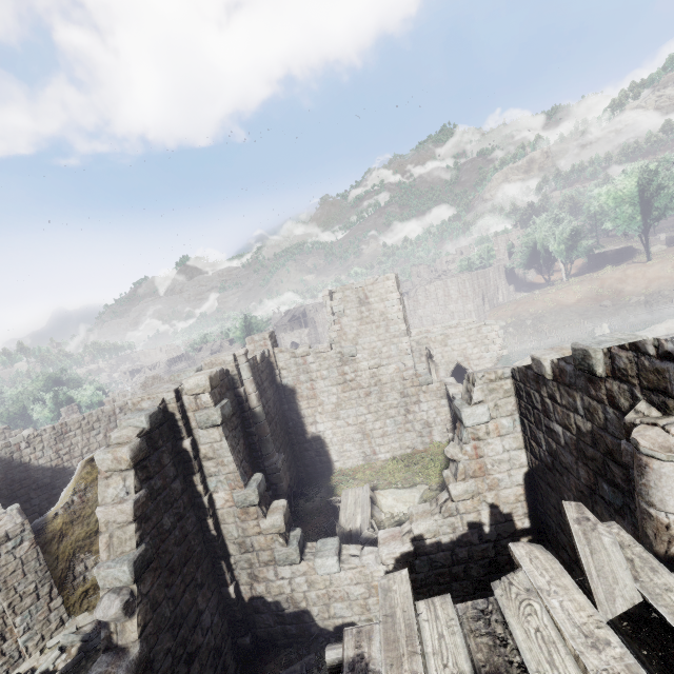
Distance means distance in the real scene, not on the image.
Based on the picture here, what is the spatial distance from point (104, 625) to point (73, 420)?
63.1ft

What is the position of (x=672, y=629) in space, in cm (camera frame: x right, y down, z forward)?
(268, 234, 269)

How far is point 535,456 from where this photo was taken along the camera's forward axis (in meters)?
8.07

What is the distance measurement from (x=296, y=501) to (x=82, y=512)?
896cm

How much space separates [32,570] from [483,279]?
2101 inches

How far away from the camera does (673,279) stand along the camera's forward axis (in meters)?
39.6

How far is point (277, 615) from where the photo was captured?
31.6 feet

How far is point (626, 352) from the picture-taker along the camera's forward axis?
4.44 meters

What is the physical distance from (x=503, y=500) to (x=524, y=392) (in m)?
3.16

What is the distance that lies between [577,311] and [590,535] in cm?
4830

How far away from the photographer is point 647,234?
42.2m

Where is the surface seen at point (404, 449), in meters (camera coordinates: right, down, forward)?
(3.71, 6.12, 18.39)

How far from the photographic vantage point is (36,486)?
1956 centimetres

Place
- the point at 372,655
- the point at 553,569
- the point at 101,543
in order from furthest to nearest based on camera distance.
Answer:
the point at 101,543
the point at 553,569
the point at 372,655

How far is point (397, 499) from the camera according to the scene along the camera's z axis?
1431cm

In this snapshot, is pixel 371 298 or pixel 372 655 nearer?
pixel 372 655

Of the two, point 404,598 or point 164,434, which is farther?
point 164,434

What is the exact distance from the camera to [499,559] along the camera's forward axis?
9.04 meters

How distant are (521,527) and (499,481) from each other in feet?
4.66

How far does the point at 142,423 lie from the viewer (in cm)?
784

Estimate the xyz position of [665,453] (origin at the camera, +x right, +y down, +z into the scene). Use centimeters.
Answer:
(345, 122, 354)

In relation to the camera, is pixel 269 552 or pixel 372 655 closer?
pixel 372 655

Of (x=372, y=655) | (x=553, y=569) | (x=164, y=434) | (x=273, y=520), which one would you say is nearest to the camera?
(x=372, y=655)
